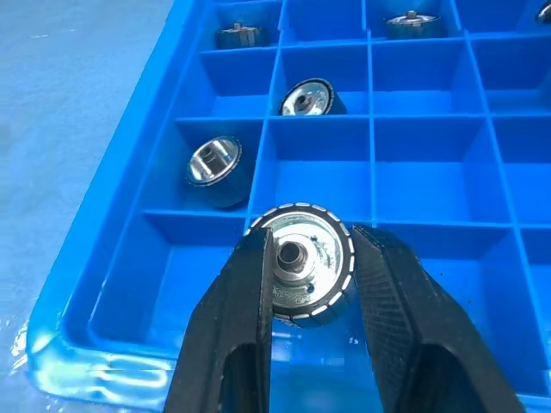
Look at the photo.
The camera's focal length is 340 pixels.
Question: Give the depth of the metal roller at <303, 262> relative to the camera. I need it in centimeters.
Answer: Roughly 10.1 cm from the viewpoint.

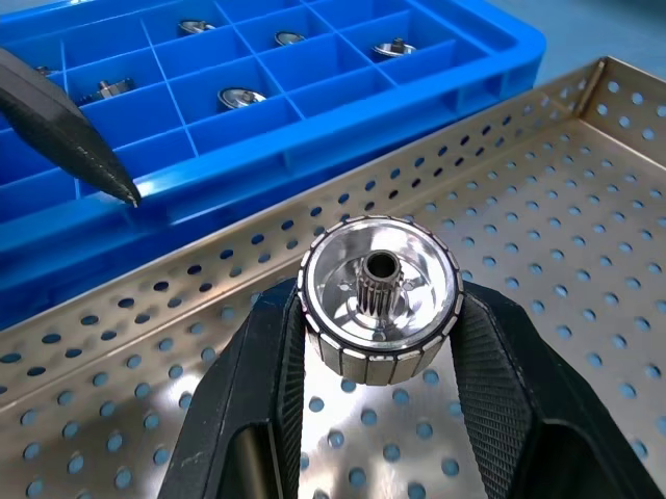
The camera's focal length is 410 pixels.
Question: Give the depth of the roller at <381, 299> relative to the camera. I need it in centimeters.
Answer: Roughly 7.8 cm from the viewpoint.

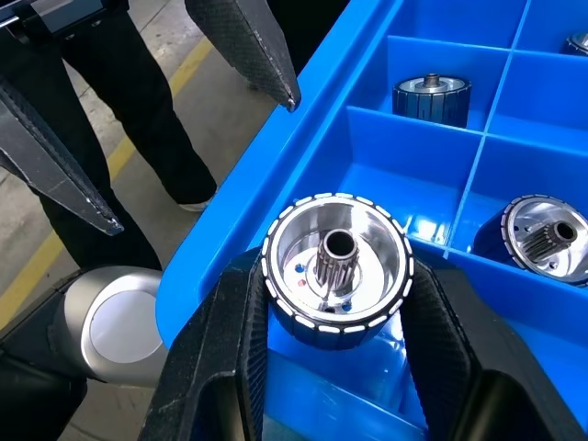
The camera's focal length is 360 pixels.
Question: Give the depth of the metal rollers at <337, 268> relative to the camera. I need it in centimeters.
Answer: Roughly 8.2 cm from the viewpoint.

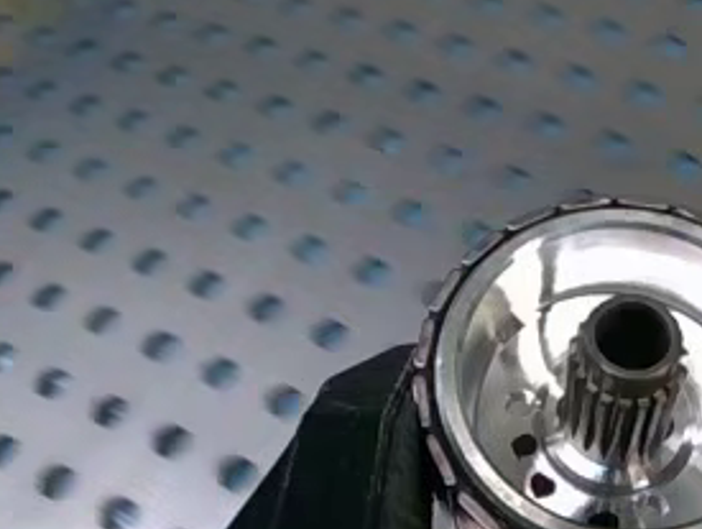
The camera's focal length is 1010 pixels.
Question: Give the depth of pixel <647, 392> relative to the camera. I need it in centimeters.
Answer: Roughly 7.8 cm from the viewpoint.

